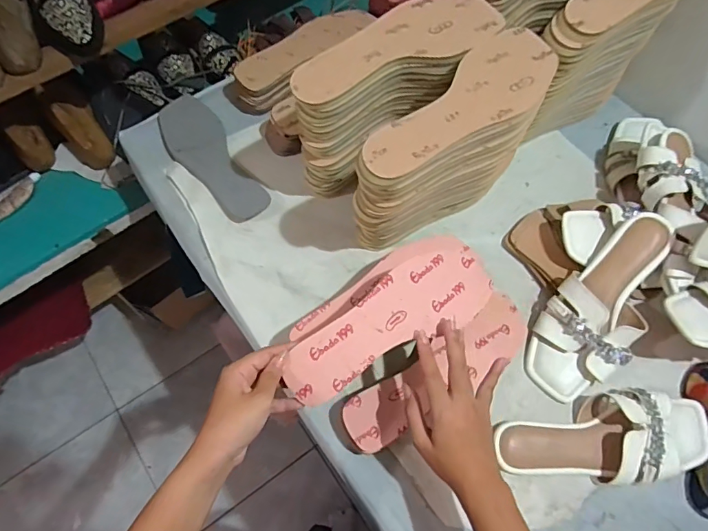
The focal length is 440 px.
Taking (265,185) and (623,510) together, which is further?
(265,185)

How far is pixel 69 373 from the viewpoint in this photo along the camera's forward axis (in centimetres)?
121.6

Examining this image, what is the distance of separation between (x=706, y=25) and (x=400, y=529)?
0.734m

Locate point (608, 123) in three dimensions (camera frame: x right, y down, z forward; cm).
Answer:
(38.7, -21.6, 69.4)

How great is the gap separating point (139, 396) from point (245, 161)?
0.895m

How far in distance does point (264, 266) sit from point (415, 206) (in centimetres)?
21.1

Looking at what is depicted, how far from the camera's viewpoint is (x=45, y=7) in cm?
61.7

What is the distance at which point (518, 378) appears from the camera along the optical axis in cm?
53.1

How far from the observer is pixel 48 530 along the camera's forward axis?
3.622 ft

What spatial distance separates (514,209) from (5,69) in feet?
2.450

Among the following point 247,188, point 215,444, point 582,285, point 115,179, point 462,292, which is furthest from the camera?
point 115,179

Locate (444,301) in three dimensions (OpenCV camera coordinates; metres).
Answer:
(0.092, 0.037, 0.455)

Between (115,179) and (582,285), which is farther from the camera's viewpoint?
(115,179)

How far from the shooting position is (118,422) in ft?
3.933

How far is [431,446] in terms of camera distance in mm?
399

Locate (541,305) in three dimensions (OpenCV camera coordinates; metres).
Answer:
(0.234, 0.050, 0.562)

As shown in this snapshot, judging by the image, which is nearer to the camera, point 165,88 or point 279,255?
point 279,255

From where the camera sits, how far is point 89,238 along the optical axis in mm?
764

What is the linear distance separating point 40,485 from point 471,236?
127.1 centimetres

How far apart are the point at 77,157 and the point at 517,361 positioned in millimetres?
822

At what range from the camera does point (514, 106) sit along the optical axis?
1.420 feet

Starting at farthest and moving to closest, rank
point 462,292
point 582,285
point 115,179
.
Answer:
point 115,179
point 582,285
point 462,292

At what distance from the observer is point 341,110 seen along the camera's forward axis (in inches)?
18.08
